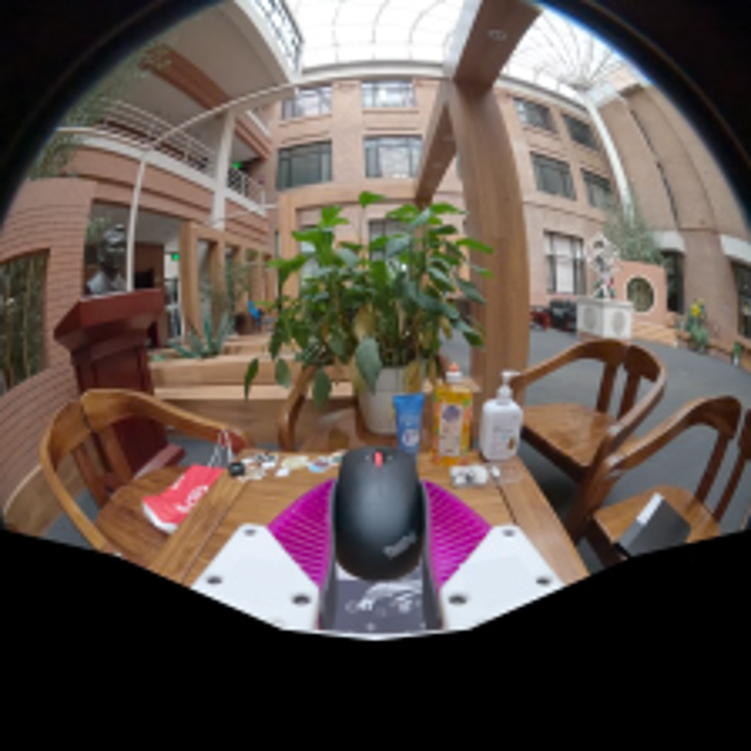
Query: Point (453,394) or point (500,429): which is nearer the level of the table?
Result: Point (500,429) is lower.
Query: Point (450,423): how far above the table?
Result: It's 99 millimetres up.
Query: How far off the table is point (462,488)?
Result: Its height is 0 millimetres.
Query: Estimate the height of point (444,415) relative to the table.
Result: Its height is 118 millimetres.
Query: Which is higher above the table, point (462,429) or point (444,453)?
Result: It's point (462,429).
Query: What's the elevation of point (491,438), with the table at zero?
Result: Its height is 58 millimetres.
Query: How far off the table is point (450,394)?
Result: Its height is 162 millimetres.
